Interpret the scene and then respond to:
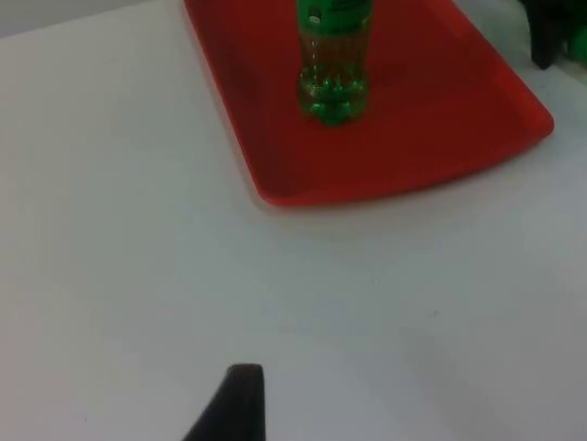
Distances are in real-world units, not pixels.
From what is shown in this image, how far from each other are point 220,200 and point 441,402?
0.232 m

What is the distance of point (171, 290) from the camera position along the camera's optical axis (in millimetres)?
485

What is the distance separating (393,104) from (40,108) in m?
0.326

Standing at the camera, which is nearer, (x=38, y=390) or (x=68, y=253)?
(x=38, y=390)

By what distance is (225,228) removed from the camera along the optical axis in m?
0.520

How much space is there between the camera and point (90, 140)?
59.1 centimetres

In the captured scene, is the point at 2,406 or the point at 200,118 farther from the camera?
the point at 200,118

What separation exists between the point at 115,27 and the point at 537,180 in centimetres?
44.9

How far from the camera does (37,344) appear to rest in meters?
0.460

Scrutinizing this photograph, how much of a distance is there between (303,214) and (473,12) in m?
0.321

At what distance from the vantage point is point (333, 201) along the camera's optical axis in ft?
1.749

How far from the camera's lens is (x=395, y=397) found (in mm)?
425

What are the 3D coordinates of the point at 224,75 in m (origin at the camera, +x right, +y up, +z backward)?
(-0.066, 0.138, -0.634)

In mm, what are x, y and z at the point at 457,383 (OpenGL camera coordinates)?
(105, -105, -430)

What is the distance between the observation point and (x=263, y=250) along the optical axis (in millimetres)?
505

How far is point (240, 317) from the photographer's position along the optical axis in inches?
18.41

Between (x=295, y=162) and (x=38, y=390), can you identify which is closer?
(x=38, y=390)
